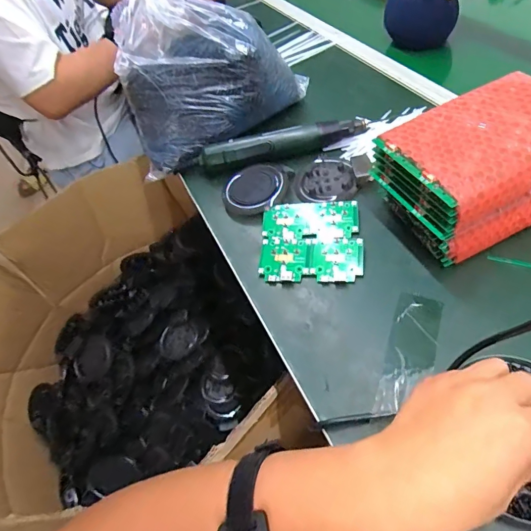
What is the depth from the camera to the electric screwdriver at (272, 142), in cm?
57.0
